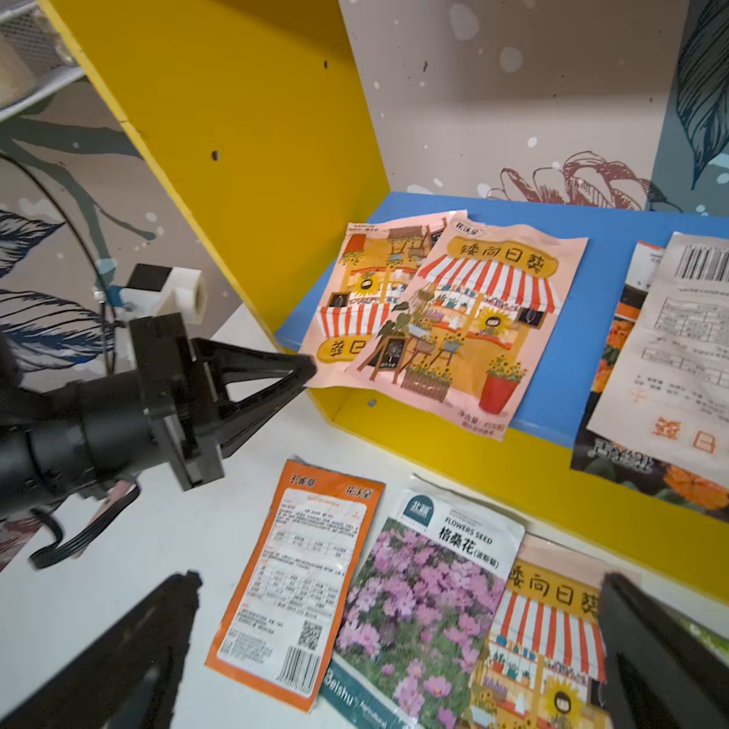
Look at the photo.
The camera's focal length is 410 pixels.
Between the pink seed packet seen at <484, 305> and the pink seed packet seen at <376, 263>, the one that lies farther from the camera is the pink seed packet seen at <376, 263>.
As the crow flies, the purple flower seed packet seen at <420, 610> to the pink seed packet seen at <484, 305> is 22 cm.
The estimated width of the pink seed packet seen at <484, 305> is 11 cm.
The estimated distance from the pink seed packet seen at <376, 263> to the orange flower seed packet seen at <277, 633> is 30 cm.
